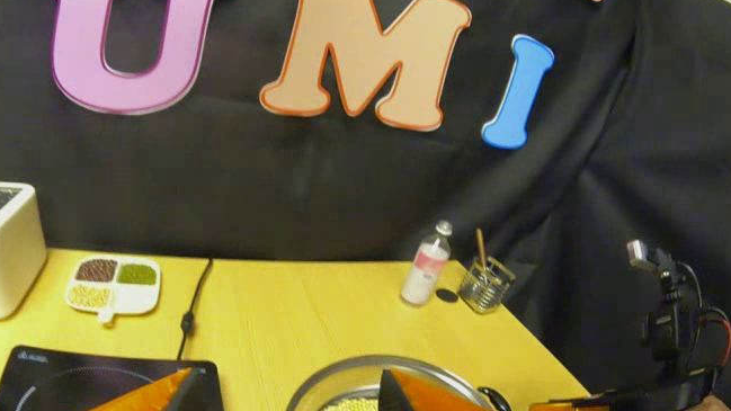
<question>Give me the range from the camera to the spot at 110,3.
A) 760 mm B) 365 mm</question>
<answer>B</answer>
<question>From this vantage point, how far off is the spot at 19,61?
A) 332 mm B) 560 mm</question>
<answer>A</answer>
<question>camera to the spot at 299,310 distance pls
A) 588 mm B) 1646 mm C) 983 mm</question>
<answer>A</answer>
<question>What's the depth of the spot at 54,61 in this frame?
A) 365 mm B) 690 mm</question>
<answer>A</answer>
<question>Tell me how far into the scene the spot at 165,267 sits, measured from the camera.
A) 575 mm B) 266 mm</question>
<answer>A</answer>
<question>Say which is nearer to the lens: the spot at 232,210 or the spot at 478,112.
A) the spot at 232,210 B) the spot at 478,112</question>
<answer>A</answer>
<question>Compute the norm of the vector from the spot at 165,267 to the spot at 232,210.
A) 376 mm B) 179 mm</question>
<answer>B</answer>
